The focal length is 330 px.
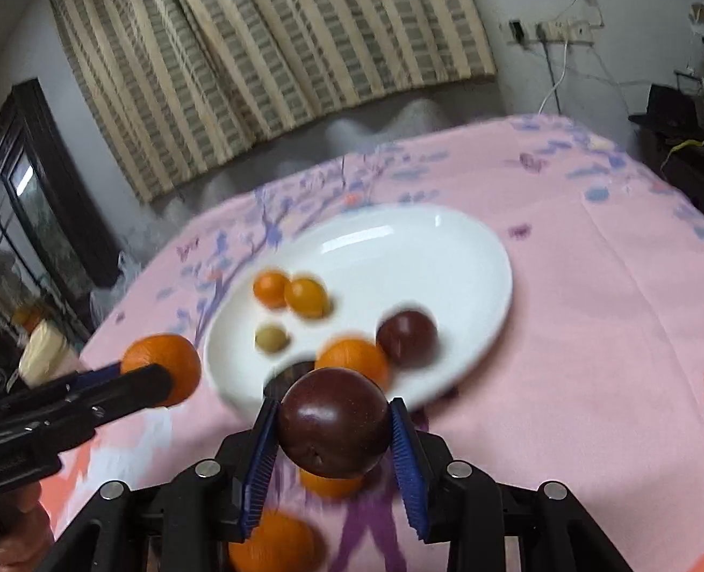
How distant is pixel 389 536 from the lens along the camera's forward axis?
13.0 centimetres

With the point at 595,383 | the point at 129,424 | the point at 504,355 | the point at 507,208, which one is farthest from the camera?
the point at 507,208

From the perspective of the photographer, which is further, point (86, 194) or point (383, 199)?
point (86, 194)

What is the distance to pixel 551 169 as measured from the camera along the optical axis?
1.200 feet

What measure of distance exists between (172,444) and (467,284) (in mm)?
278

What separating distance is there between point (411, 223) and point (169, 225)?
50.85 inches

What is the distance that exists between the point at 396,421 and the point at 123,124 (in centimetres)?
149.6

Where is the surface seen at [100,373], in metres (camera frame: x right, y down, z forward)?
(-0.144, 0.046, 0.145)

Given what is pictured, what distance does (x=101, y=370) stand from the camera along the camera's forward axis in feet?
0.484

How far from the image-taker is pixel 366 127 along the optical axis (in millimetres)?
1021

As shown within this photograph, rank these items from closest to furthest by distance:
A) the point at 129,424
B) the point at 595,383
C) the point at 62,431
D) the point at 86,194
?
1. the point at 62,431
2. the point at 595,383
3. the point at 129,424
4. the point at 86,194

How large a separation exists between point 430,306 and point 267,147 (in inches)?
41.52

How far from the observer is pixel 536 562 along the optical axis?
0.045 m

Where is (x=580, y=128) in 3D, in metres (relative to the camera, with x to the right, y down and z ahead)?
(0.402, -0.290, 0.432)

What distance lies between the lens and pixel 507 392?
172 millimetres

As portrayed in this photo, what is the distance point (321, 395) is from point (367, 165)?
1.769ft

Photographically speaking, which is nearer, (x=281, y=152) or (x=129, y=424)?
(x=129, y=424)

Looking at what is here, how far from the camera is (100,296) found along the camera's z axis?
1069 millimetres

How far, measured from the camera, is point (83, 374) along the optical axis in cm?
14.3

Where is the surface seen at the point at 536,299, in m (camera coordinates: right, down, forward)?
(0.135, 0.007, 0.216)

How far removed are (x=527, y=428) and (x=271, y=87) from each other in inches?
40.24

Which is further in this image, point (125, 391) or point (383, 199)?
point (383, 199)

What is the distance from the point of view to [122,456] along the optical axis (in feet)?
0.757
